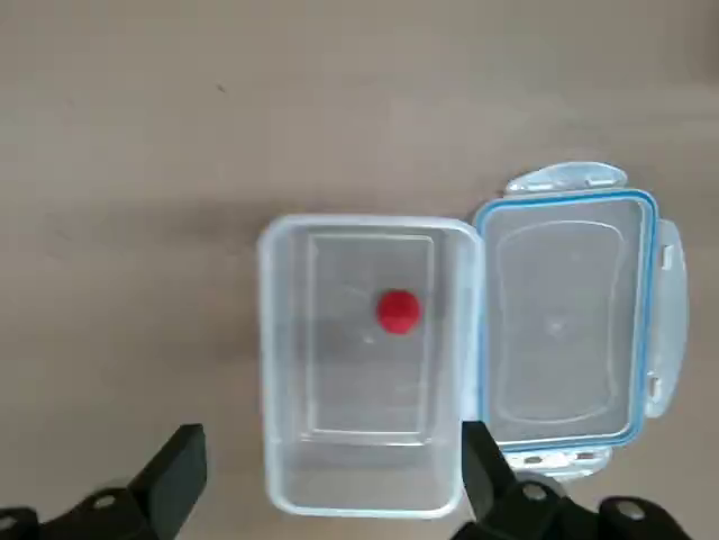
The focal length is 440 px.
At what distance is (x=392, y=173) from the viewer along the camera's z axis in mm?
303

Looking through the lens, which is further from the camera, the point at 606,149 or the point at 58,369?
the point at 58,369

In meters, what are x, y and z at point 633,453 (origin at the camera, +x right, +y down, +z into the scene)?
(0.222, 0.148, 0.352)

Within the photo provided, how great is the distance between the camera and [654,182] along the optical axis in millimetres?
302

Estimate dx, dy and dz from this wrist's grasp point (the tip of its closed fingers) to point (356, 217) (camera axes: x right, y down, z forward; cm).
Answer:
(0.6, -8.9, 12.1)

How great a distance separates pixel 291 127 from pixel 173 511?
24.4 cm

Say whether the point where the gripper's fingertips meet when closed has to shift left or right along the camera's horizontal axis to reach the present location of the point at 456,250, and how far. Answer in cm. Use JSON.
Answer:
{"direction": "right", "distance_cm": 7.6}

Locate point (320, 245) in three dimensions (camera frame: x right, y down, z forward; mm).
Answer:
(-29, -19, 316)

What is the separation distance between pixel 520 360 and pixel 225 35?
312 millimetres

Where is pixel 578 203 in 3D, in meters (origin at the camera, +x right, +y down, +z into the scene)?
(0.150, -0.048, 0.299)

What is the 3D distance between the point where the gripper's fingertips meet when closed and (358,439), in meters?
0.213

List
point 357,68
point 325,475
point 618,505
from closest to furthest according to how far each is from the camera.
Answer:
point 618,505
point 357,68
point 325,475

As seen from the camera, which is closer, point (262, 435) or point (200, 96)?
point (200, 96)

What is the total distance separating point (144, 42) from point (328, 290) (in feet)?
0.683

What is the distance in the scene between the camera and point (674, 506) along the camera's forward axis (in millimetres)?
362

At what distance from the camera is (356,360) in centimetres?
33.6

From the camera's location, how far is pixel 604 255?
31.2 cm

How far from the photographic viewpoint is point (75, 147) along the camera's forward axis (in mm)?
302

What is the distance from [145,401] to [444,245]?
26.5 centimetres

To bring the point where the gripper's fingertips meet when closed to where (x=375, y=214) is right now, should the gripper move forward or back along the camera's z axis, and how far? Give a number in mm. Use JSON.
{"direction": "forward", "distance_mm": 155}

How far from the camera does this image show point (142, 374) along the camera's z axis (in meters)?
0.341

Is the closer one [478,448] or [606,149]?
[478,448]

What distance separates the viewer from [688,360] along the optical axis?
333 millimetres

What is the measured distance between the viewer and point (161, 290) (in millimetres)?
325

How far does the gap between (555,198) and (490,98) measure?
0.267ft

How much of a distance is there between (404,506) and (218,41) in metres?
0.339

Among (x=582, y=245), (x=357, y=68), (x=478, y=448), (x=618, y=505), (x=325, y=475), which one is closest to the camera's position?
(x=618, y=505)
